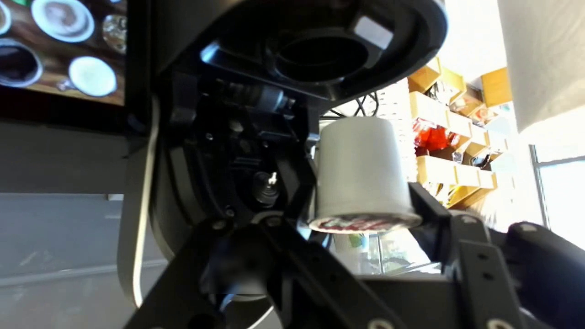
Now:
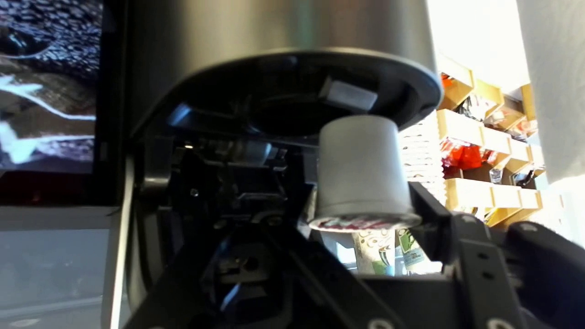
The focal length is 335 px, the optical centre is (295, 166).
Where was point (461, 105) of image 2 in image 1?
[429, 90]
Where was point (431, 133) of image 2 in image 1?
[404, 112]
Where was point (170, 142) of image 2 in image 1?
[195, 82]
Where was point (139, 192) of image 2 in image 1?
[166, 127]
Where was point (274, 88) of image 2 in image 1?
[306, 23]
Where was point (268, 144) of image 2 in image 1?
[280, 92]
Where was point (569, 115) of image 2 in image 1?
[539, 69]
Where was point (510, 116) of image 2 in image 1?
[471, 104]
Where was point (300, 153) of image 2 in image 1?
[306, 106]
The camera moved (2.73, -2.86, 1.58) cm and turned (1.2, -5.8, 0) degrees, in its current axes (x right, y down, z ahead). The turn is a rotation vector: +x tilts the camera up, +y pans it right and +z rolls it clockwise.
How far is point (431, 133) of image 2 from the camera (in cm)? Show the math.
In image 1: (404, 112)
Lens distortion: small
With the camera's turn undone = (404, 112) rotated by (-1.2, 5.8, 0) degrees = (442, 117)
Parallax in y = 117 - 133 = -16 px
Pixels from centre = 117 - 166 = -49 px
Depth = (focal length × move down - pixels from centre × move ahead) / parallax = (335 × (-2.86) - (-49) × 1.58) / (-16) = (-958.1 - (-77.42)) / (-16) = -880.68 / (-16) = 55.0 cm
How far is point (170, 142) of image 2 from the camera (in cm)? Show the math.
In image 1: (195, 82)
Lens distortion: small
With the camera's turn undone = (195, 82) rotated by (-1.2, 5.8, 0) degrees = (231, 91)
Parallax in x = 231 - 170 = 61 px
Pixels from centre = 231 - 295 = -64 px
Depth = (focal length × move right - pixels from centre × move ahead) / parallax = (335 × 2.73 - (-64) × 1.58) / 61 = (914.55 - (-101.12)) / 61 = 1015.67 / 61 = 16.7 cm
